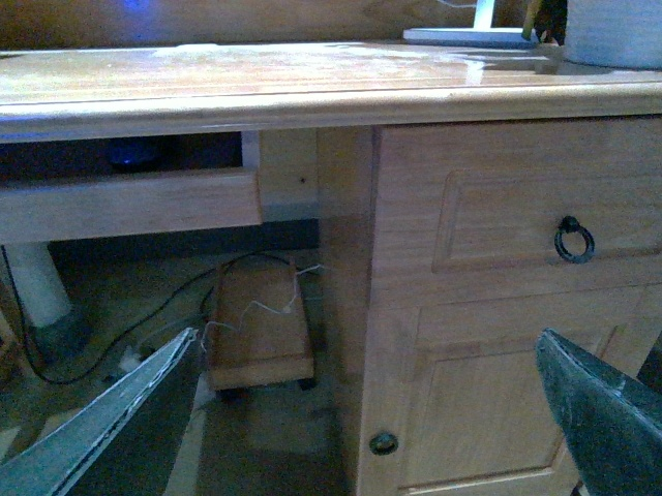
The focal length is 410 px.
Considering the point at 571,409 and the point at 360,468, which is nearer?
the point at 571,409

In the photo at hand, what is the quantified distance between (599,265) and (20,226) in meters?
0.56

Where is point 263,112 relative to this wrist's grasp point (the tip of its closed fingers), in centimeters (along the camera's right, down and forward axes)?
(-5.9, -12.9, 21.0)

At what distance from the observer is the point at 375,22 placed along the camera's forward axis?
784 mm

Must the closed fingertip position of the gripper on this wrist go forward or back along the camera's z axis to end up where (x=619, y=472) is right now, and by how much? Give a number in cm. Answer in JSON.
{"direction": "back", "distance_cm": 2.4}

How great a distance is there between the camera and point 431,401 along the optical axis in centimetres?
54.1

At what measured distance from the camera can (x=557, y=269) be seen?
0.44m

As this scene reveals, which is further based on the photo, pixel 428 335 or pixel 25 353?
pixel 25 353

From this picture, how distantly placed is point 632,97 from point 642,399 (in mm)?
366

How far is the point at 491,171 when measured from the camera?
1.202 feet

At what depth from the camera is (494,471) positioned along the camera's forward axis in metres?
0.65

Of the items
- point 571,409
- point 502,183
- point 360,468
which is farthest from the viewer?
point 360,468

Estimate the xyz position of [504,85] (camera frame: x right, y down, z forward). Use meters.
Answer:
(0.144, -0.140, 0.340)

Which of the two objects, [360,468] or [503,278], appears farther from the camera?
[360,468]

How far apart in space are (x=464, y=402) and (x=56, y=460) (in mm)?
564

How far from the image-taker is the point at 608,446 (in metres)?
0.08

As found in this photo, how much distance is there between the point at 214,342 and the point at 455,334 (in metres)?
0.83

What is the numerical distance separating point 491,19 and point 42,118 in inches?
27.66

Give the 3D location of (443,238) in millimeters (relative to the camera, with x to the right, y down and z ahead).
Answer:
(108, -14, 400)

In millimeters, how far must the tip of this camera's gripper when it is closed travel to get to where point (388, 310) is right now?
350

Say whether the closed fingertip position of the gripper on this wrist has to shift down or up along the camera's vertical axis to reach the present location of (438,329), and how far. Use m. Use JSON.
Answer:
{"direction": "down", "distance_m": 0.064}

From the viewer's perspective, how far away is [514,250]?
1.377ft

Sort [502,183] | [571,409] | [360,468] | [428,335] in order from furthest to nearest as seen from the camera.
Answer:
[360,468]
[428,335]
[502,183]
[571,409]

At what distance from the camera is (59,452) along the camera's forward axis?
2.45 inches

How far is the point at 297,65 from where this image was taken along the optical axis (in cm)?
46.2

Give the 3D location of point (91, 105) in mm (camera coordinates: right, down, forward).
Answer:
(-175, -107, 297)

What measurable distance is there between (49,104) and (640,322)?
2.153 ft
